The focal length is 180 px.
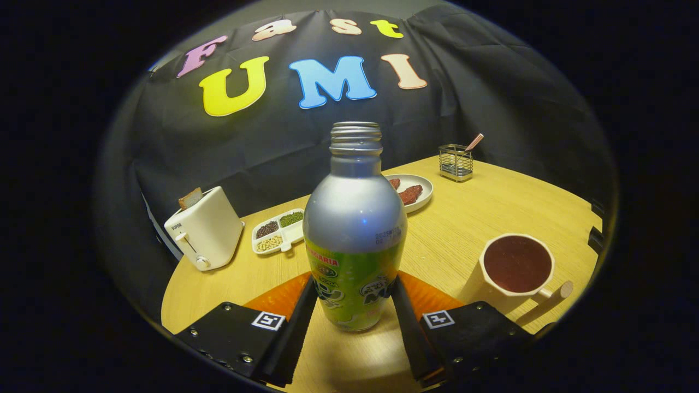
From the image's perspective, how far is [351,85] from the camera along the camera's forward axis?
23.18 inches

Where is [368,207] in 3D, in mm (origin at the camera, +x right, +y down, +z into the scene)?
(6, 2, 83)

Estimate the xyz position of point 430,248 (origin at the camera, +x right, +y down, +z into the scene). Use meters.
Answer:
(0.117, 0.081, 0.254)

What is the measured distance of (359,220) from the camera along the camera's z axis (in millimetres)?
81

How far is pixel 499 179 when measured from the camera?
0.383m

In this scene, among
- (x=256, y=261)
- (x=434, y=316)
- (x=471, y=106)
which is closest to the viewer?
(x=434, y=316)

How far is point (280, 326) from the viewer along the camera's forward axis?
0.061 m

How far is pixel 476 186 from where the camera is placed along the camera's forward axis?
39.1 cm

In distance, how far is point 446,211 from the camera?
1.087ft

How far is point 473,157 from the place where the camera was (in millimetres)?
776

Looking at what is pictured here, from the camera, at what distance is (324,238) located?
85 millimetres

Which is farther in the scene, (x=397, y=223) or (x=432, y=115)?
(x=432, y=115)

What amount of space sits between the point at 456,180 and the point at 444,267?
32.8 centimetres

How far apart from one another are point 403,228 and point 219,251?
37.6cm

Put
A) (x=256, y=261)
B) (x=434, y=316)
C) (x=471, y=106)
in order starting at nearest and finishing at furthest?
(x=434, y=316), (x=256, y=261), (x=471, y=106)

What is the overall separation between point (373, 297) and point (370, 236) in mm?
60

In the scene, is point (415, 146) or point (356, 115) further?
point (415, 146)

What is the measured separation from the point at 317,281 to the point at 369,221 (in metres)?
0.067

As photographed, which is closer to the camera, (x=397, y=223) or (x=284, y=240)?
(x=397, y=223)

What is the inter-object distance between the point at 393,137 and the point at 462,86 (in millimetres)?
546

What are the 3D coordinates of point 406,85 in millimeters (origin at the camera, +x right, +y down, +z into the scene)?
(244, -645, 651)

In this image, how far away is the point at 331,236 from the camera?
3.27 inches

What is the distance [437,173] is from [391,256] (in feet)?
1.649
